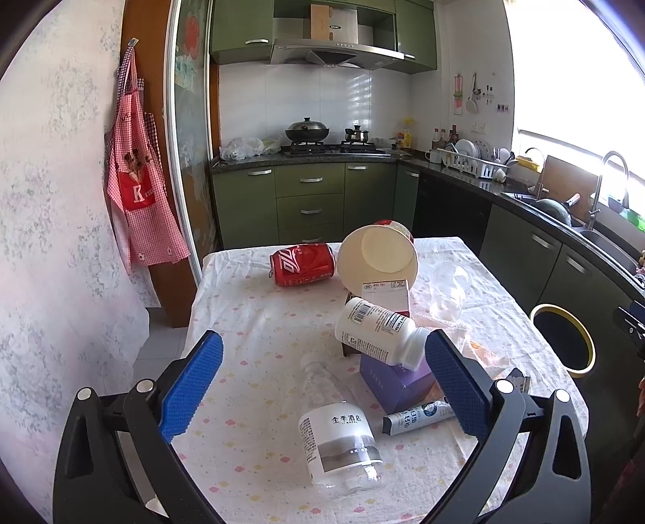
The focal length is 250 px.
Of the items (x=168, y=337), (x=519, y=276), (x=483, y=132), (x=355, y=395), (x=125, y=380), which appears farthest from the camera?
(x=483, y=132)

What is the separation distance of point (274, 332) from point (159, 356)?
1116mm

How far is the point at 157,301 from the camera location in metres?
1.11

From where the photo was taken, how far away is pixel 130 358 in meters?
0.74

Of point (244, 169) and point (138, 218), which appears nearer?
point (138, 218)

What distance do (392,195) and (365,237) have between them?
1521 mm

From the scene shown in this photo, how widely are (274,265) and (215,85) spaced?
6.181ft

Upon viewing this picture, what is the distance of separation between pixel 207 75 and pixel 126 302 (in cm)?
146.6

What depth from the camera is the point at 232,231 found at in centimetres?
162.1

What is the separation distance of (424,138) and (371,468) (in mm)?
2307

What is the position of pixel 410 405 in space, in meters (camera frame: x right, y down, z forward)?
(0.105, 0.161, 0.241)

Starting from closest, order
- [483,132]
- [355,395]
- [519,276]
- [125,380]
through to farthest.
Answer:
[355,395]
[125,380]
[519,276]
[483,132]

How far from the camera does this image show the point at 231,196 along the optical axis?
1.49 meters

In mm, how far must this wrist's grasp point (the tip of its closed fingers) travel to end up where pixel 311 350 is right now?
217

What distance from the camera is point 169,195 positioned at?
2.761ft

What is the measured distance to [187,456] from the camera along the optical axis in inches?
7.21

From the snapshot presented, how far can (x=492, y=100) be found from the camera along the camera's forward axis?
1114 millimetres

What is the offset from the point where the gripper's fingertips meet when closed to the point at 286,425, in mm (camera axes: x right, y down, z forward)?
(-38, 143, 103)

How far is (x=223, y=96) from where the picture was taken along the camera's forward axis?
1.54 m

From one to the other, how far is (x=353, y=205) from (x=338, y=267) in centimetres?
138.7

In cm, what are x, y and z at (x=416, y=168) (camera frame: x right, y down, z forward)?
(61.5, -62.2, 141.5)

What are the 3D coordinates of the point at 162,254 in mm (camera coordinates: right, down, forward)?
(-683, -47, 918)

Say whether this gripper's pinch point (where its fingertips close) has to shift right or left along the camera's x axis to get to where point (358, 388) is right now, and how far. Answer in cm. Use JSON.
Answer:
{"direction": "right", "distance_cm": 4.8}

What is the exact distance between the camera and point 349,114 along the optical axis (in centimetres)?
185.0

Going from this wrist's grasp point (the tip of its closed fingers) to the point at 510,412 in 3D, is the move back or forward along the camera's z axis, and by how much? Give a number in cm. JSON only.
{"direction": "back", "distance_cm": 8.3}

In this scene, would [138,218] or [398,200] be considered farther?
[398,200]
